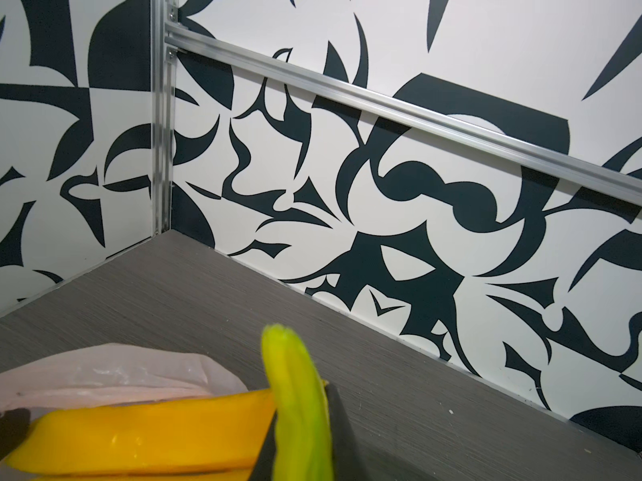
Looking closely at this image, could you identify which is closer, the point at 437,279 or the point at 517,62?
the point at 517,62

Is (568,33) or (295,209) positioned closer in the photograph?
(568,33)

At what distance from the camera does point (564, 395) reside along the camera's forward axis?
584mm

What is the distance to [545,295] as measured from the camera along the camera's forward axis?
1.742 ft

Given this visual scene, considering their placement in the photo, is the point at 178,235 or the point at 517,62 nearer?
the point at 517,62

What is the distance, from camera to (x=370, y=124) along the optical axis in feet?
1.65

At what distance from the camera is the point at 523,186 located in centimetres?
47.8

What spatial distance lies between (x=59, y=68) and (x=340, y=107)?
0.45 meters

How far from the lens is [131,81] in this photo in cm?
51.4

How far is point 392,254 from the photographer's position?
584 mm

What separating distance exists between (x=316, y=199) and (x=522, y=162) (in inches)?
14.18

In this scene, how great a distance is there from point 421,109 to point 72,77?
56.7 cm

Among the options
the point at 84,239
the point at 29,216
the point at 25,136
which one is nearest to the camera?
the point at 25,136

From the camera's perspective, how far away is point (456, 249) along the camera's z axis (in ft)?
1.79

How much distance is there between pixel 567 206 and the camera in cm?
47.1

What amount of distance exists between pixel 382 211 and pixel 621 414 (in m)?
0.61

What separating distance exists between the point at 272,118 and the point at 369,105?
200mm

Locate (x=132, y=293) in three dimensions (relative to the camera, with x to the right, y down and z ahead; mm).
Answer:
(-351, 92, 486)

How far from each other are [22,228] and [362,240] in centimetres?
61.0

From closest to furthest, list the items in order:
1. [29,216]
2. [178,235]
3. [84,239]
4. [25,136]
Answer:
[25,136]
[29,216]
[84,239]
[178,235]

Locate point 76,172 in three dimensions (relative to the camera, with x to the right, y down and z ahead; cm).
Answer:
(-45.1, -11.7, 47.9)

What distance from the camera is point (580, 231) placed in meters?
0.48

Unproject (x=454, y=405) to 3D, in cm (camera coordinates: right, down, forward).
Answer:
(24.7, 28.9, 51.0)
